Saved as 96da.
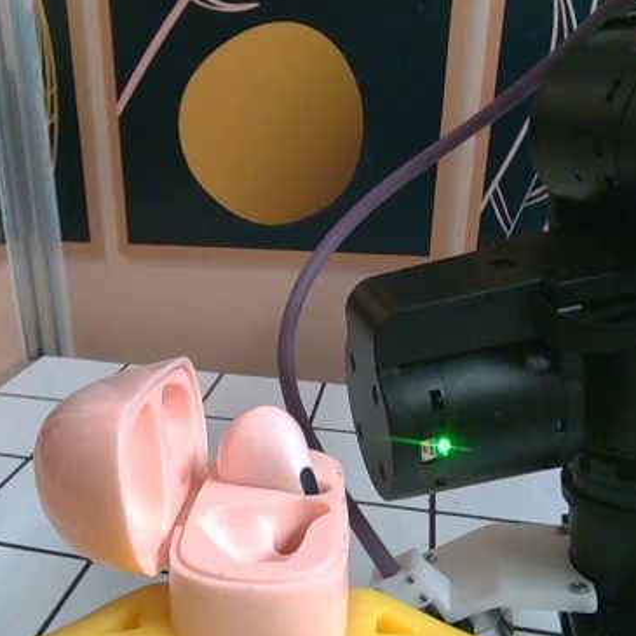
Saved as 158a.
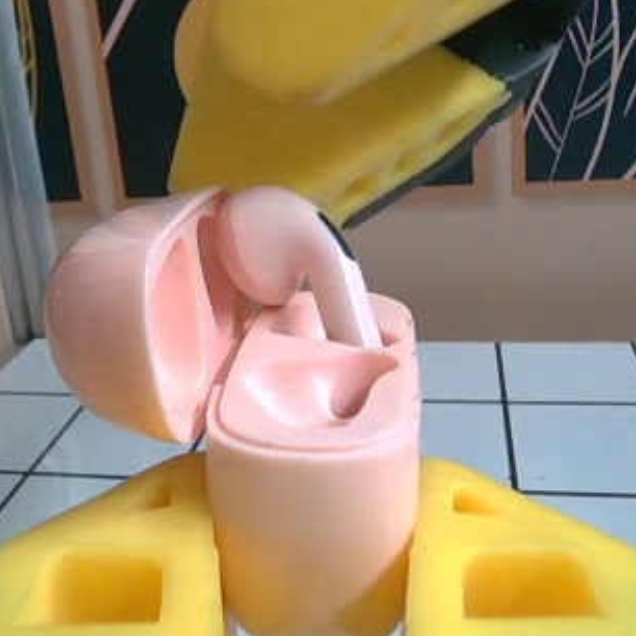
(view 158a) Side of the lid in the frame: left.
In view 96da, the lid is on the left.
